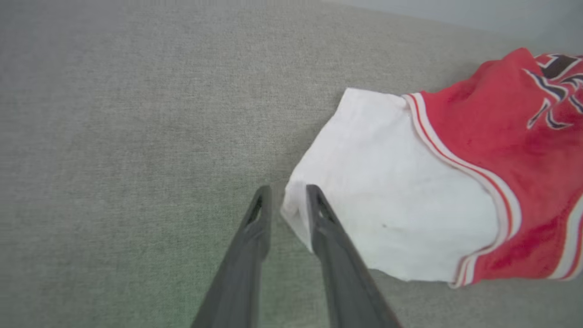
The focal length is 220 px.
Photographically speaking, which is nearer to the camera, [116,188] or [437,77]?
[116,188]

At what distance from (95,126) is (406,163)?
0.218 meters

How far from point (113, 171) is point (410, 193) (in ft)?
0.629

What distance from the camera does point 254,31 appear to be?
0.218 m

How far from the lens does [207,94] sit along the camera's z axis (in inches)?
6.90

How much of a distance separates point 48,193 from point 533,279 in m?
0.345

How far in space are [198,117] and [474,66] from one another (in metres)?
0.315

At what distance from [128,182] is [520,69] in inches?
12.54

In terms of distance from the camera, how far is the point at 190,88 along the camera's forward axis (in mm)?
175

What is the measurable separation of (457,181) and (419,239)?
2.04 inches

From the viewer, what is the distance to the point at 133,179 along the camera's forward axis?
0.140 m

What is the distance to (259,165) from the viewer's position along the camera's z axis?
15.7cm

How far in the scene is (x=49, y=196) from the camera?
0.129m

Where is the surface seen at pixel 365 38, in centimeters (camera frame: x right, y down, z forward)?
(8.3, -13.1, 24.5)

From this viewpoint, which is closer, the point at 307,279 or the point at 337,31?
the point at 307,279

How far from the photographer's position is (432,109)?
0.181 m

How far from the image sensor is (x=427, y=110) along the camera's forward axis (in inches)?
7.06

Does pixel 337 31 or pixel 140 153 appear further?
pixel 337 31

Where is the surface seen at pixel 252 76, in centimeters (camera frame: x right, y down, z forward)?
(-3.2, -6.9, 19.1)

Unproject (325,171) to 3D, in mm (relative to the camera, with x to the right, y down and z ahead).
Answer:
(23, 9, 146)

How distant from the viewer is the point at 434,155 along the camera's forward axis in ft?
0.537
